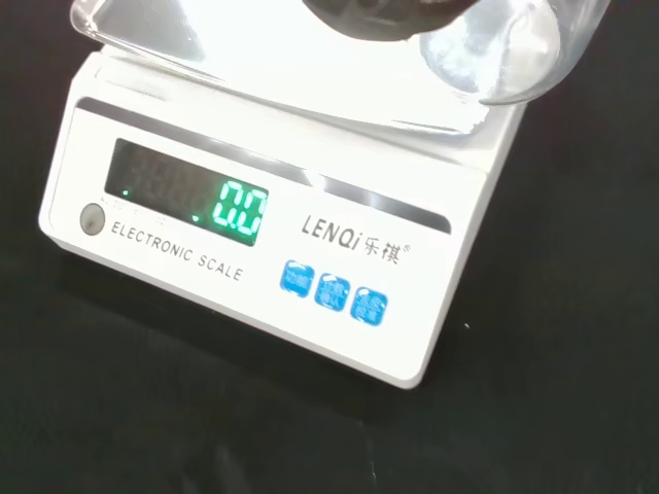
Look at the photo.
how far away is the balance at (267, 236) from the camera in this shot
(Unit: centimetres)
It's about 26.5 centimetres away.
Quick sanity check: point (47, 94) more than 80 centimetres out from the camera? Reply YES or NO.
NO
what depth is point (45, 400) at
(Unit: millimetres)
Maybe 282 millimetres.
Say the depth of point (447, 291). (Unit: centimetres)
The camera is 24.5 centimetres from point (447, 291).
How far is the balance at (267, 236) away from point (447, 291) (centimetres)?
It comes to 7.8 centimetres.
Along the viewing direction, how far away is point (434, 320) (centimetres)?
Estimated at 24.6 centimetres.
